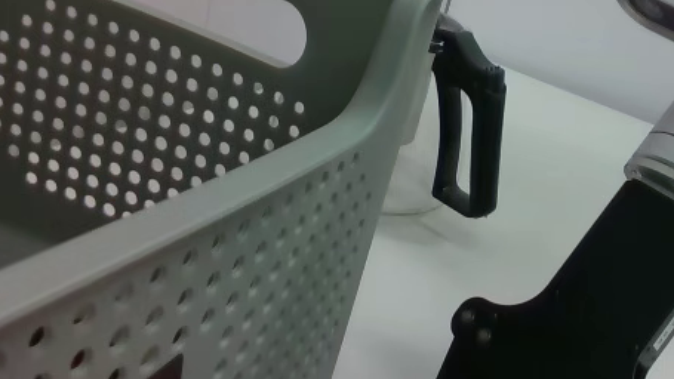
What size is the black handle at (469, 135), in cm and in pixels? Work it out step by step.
Actual size: about 10.9 cm
Edges: (469, 31), (469, 216)
Size in the image = 216 - 31 = 185 px
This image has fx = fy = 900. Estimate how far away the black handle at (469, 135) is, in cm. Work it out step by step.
Distance from the camera = focal length * actual size / size in the image = 900 * 10.9 / 185 = 53.0 cm
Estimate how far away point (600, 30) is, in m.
0.898
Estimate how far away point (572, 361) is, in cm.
29.2
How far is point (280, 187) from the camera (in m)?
0.203
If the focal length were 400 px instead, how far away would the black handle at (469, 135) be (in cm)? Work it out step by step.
Distance from the camera = focal length * actual size / size in the image = 400 * 10.9 / 185 = 23.6 cm
